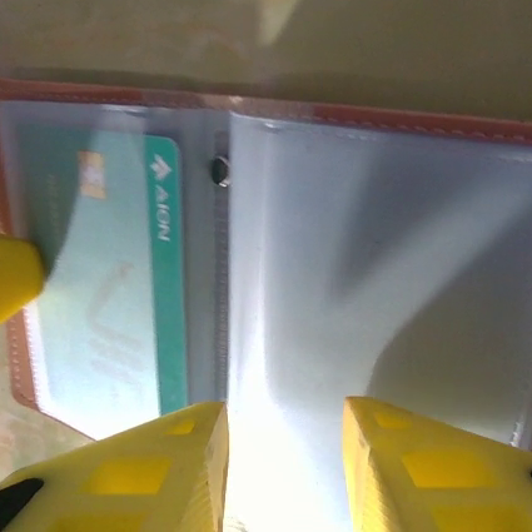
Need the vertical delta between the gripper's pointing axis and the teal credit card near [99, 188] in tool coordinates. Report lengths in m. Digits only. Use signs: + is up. 0.034
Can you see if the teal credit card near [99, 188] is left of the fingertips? yes
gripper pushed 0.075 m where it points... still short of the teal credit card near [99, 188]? no
